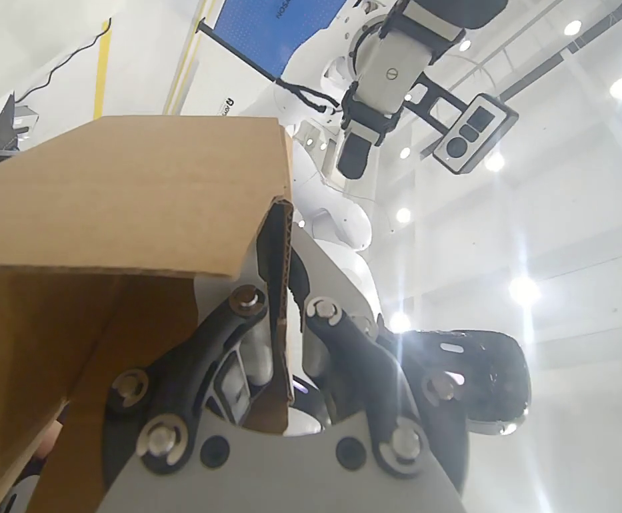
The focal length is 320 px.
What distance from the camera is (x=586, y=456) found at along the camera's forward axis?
3268mm

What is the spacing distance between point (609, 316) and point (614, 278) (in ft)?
1.455

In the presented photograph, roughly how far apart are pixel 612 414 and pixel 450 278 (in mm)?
2242

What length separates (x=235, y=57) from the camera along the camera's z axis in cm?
305.9

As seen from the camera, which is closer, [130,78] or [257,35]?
[130,78]

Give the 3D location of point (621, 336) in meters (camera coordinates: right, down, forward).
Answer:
(3.317, 0.854, 3.501)

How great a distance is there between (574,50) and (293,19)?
174.03 inches

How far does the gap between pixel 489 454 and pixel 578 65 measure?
517.6cm

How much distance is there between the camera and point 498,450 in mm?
3646

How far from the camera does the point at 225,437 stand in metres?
0.061

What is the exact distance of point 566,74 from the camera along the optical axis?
460.4cm

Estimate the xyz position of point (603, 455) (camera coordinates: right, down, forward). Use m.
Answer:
(2.846, 1.937, 3.180)

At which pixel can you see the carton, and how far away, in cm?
[76,215], 7.0 cm

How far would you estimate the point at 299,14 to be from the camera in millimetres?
2598

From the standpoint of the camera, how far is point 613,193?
3911 millimetres

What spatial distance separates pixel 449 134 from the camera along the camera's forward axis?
0.938 feet

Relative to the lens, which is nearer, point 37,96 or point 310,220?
point 310,220

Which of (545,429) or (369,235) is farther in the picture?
(545,429)
